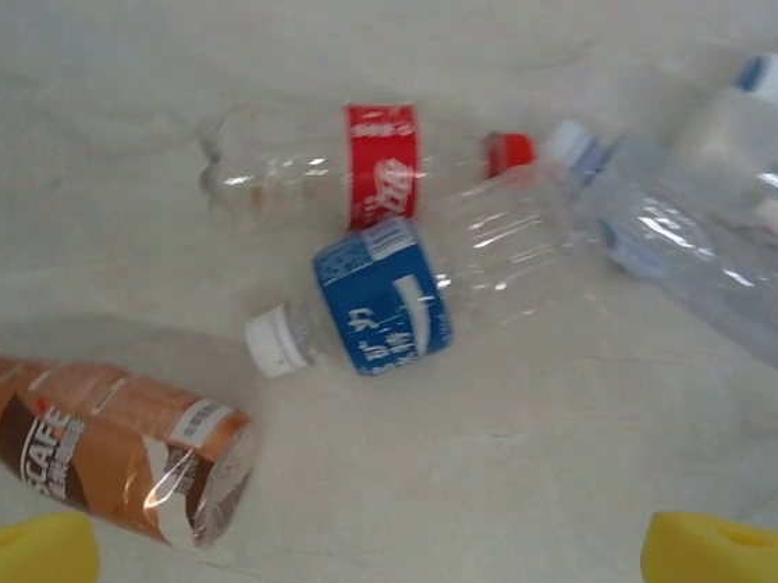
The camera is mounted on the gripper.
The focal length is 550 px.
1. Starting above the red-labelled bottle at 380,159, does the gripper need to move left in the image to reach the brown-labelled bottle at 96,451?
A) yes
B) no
A)
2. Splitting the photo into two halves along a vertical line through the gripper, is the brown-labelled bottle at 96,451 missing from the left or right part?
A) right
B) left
A)
